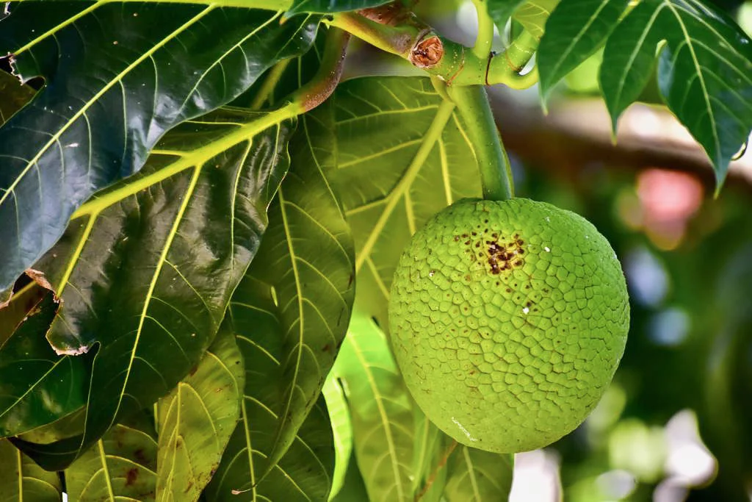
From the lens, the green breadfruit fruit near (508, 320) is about 906 mm away.
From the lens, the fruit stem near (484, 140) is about 981 mm away.
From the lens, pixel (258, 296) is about 1025 mm away.
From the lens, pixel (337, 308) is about 990 mm away.
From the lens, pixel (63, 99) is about 861 mm away.
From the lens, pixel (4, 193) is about 839 mm away.
